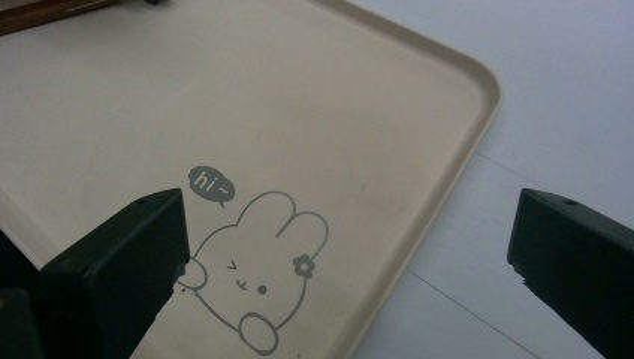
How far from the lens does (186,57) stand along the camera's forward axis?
0.246m

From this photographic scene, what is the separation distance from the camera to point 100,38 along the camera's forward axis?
254 mm

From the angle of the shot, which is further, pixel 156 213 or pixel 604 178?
pixel 604 178

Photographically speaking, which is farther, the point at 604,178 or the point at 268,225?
the point at 604,178

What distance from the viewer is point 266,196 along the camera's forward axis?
0.631ft

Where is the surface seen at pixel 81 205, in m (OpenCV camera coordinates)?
(-0.135, 0.015, 0.186)

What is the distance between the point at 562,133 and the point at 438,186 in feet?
0.343

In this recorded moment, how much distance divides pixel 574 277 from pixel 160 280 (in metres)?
0.095

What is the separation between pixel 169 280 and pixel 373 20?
0.816 feet

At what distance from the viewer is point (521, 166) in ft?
0.684

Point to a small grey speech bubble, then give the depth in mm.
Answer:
[210, 184], 195 mm

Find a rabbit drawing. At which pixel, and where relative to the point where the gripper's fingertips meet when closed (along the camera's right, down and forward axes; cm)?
(257, 275), offset (-3.9, 4.4, 5.8)

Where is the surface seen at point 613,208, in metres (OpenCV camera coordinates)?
(0.181, 0.018, 0.197)

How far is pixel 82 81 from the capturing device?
0.758 ft

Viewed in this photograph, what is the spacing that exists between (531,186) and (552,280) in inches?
5.80

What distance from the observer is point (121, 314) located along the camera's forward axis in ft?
0.209

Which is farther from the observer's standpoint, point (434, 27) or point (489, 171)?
point (434, 27)

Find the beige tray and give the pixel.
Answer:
[417, 83]

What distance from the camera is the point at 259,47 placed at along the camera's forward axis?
253mm

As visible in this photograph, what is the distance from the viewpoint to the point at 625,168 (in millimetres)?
210
